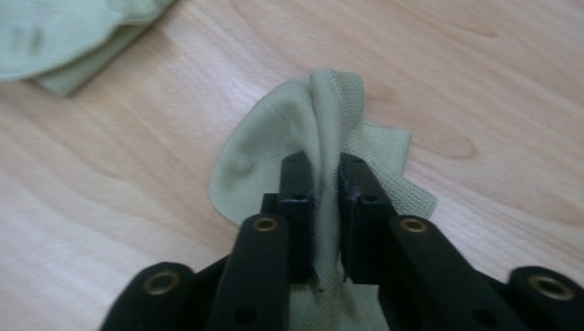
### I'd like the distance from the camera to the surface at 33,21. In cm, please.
Approximately 11.3 cm

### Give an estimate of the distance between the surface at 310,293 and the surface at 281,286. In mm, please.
Approximately 33 mm

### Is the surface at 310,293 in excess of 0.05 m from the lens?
Yes

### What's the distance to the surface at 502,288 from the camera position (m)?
Approximately 0.060 m

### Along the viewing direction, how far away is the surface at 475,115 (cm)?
Approximately 13.3 cm

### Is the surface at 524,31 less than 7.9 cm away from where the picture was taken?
No

